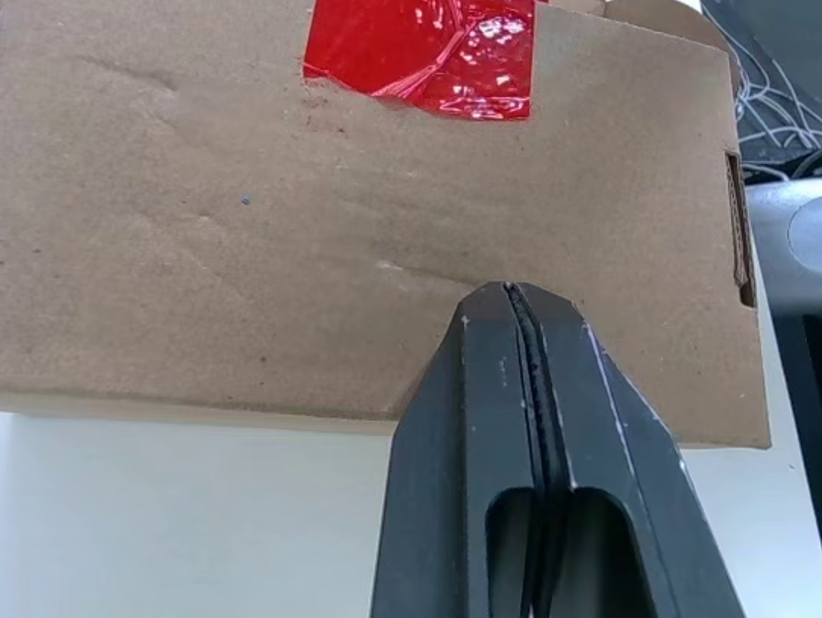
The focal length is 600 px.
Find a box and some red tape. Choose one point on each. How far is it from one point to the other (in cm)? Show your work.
Box: pixel (229, 239), depth ≈ 9.8 cm
Red tape: pixel (420, 40), depth ≈ 11.7 cm
Gap in the image plane ≈ 4.9 cm
Depth gap = 11.7 - 9.8 = 1.9 cm
Distance = sqrt(gap in the image plane^2 + depth gap^2) = sqrt(4.9^2 + 1.9^2) = 5.3 cm
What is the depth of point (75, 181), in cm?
9.5
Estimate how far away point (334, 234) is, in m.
0.103
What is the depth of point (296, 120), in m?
0.107
